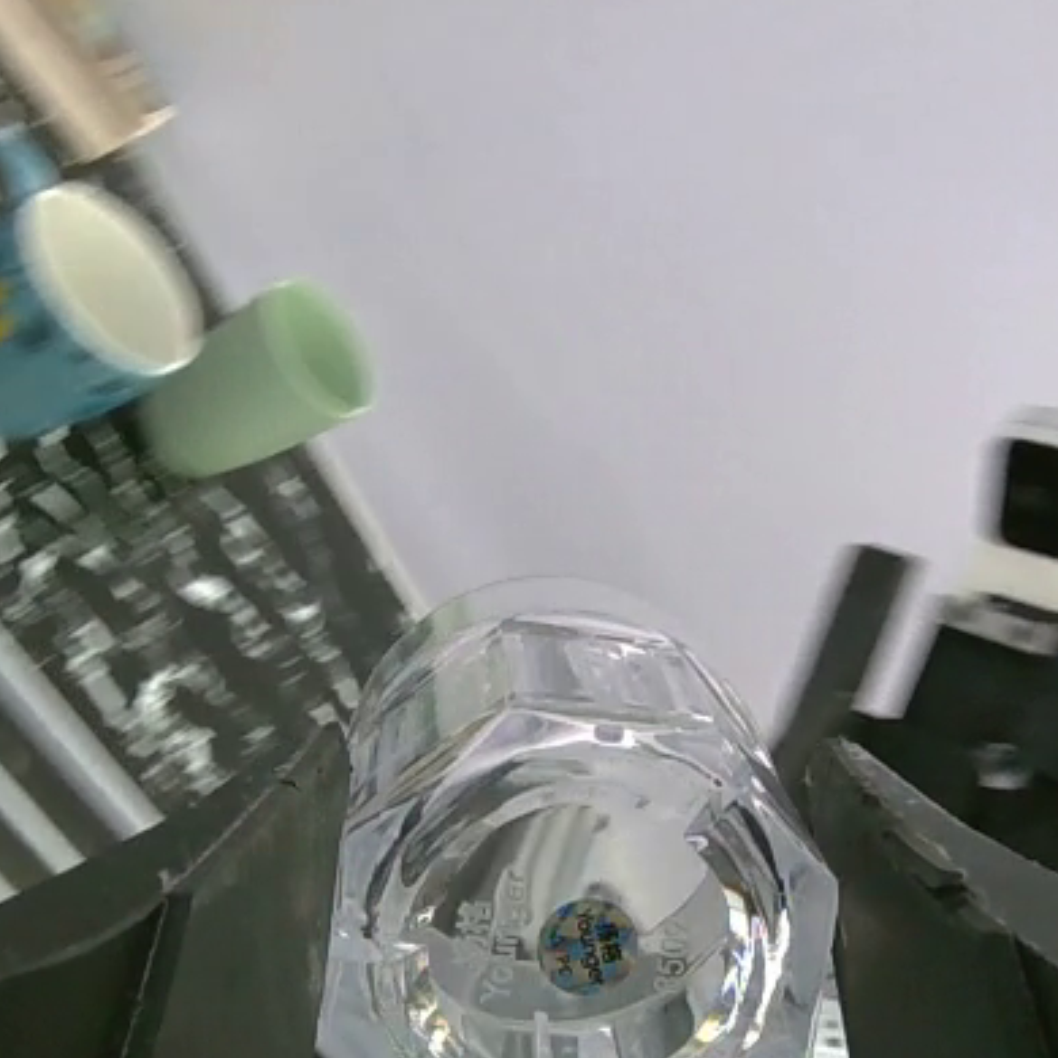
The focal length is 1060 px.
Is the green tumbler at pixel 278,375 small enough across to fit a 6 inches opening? Yep.
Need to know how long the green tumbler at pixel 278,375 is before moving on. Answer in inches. 4.9 inches.
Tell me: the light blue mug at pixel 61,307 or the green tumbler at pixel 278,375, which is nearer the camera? The light blue mug.
